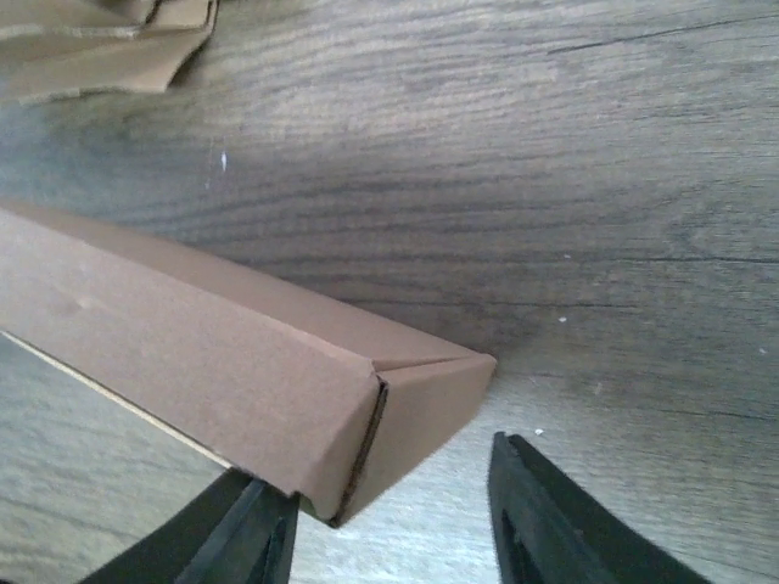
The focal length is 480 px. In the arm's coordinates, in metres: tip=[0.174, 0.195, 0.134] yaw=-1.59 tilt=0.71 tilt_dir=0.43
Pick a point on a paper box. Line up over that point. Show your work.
Paper box: at (325, 398)
Going straight down, the gripper lands at: (395, 463)
Error right in the picture ≈ -0.006 m
Error up in the picture ≈ 0.013 m
Picture right, in the arm's axes = (cos(yaw), sin(yaw)) = (cos(-1.59), sin(-1.59)) = (-0.019, -1.000)
Picture up, in the arm's axes = (-sin(yaw), cos(yaw)) = (1.000, -0.019)
Move = error right × picture right + error up × picture up = -0.006 × (-0.019, -1.000) + 0.013 × (1.000, -0.019) = (0.013, 0.006) m
Target = tip + move = (0.174, 0.195) + (0.013, 0.006) = (0.187, 0.201) m
Distance to move = √(0.013² + 0.006²) = 0.014 m
Lined up already (within 0.02 m)? 0.014 < 0.02, so yes
